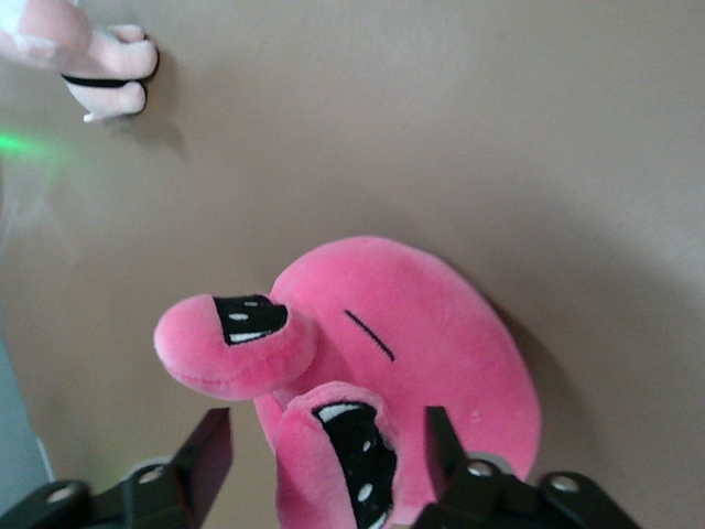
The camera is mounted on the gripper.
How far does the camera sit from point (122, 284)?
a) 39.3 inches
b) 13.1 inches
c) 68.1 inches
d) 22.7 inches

d)

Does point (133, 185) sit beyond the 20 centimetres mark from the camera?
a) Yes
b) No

a)

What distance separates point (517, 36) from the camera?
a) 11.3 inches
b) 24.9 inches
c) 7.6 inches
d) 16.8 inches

a)

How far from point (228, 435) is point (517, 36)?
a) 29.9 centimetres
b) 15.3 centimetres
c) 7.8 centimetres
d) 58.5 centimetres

a)

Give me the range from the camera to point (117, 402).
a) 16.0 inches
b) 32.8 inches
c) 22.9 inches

c)

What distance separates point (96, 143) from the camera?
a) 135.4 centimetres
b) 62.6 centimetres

b)

